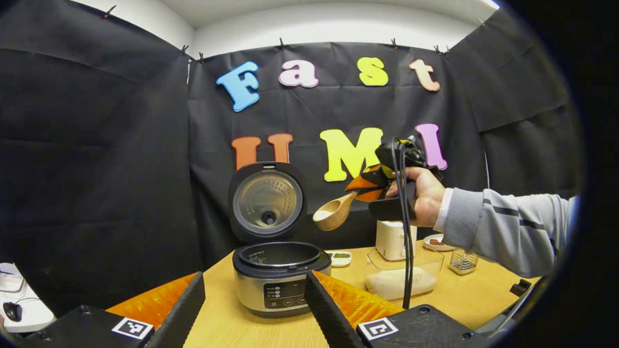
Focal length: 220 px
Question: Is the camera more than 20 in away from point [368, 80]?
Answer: Yep

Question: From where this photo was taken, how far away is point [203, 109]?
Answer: Approx. 106.8 cm

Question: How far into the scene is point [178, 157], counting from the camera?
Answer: Approx. 95.0 cm

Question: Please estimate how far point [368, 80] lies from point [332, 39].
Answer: Approx. 49.3 cm

